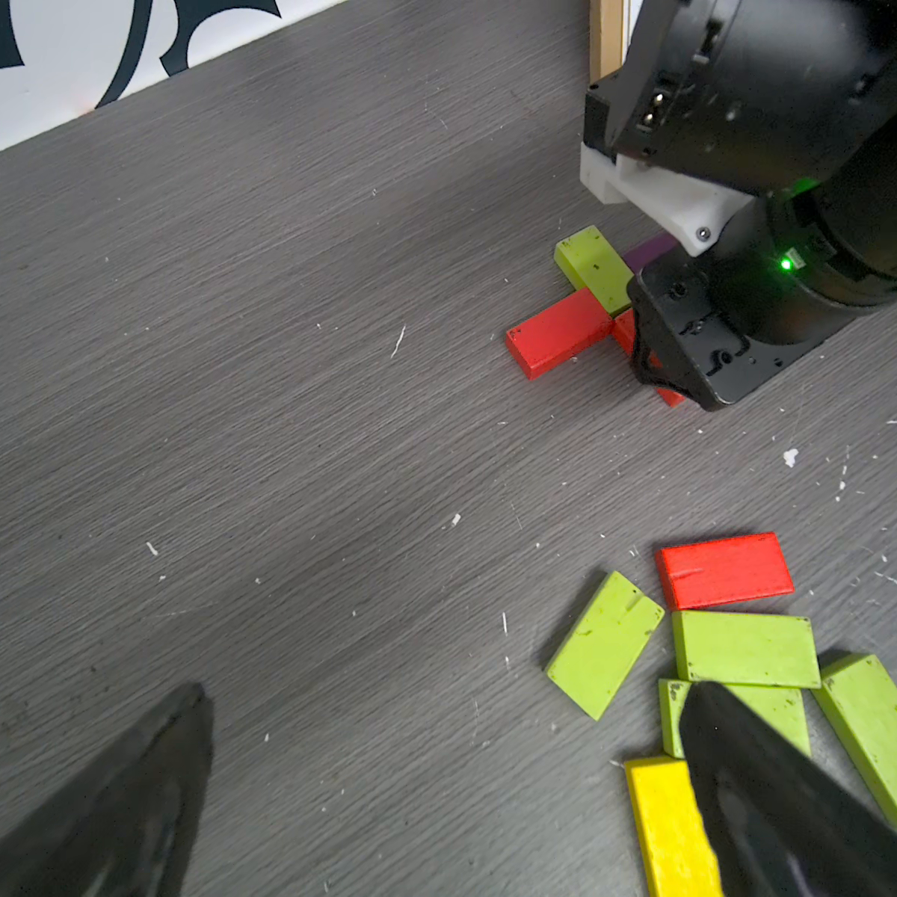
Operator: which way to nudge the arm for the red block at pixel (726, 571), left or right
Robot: Right
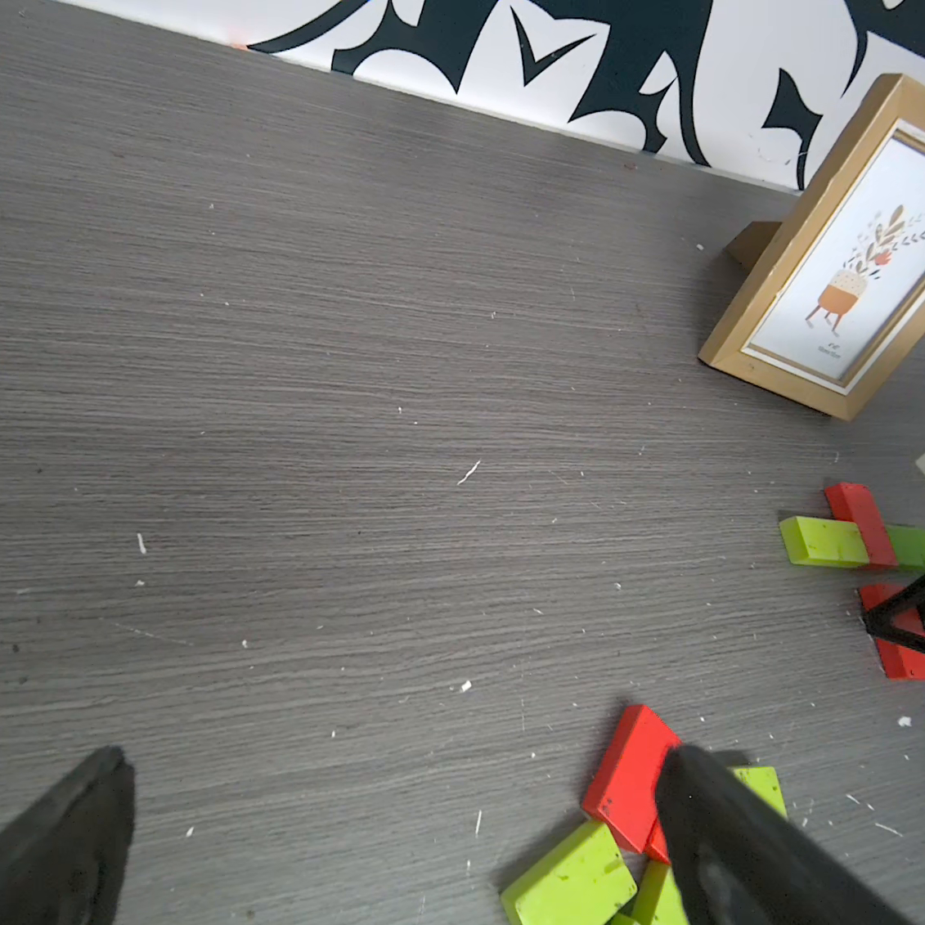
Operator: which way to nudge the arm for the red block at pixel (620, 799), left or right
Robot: Right
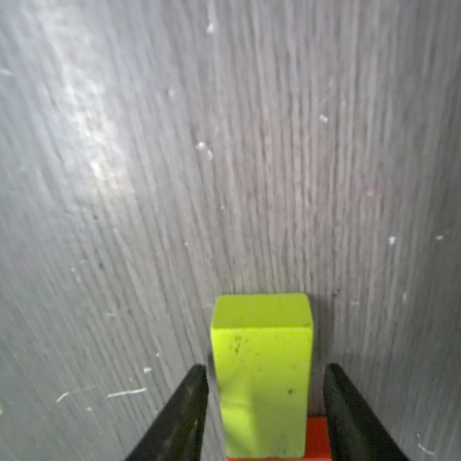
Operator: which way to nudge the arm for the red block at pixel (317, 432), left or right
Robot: Right
